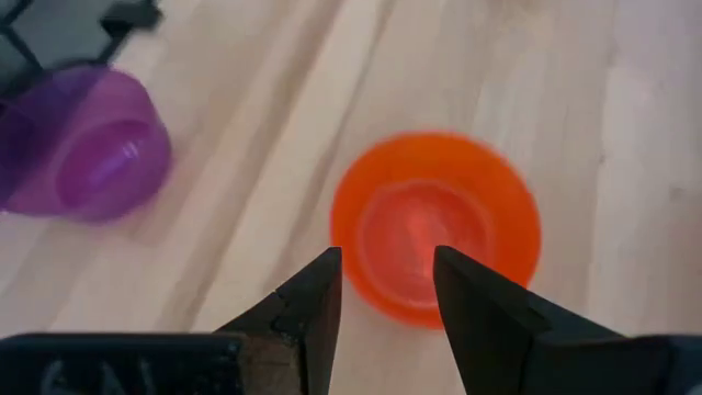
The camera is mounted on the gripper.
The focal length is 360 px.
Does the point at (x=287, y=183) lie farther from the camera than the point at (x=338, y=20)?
no
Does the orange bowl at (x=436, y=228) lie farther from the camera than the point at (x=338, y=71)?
no
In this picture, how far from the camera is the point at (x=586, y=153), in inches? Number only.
10.1
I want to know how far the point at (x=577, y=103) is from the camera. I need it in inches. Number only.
10.8
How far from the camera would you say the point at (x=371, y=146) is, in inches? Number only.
10.7
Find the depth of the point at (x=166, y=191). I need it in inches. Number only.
10.6
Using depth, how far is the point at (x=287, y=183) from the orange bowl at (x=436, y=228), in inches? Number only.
4.4
